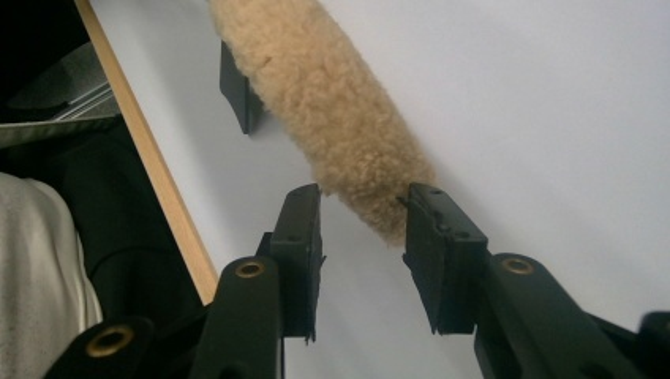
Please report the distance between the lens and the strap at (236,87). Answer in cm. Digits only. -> 22.7
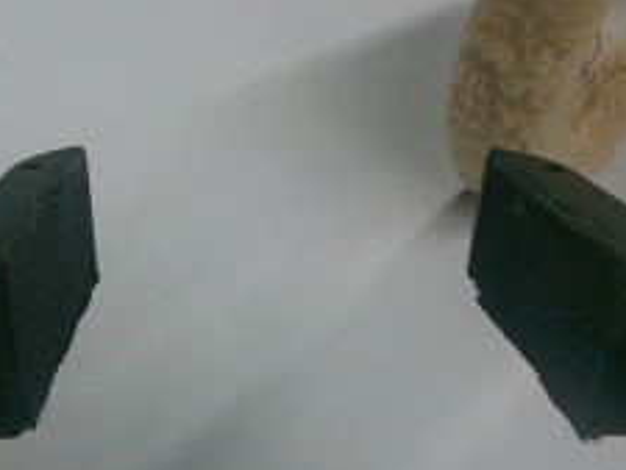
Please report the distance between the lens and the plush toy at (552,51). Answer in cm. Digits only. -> 15.2
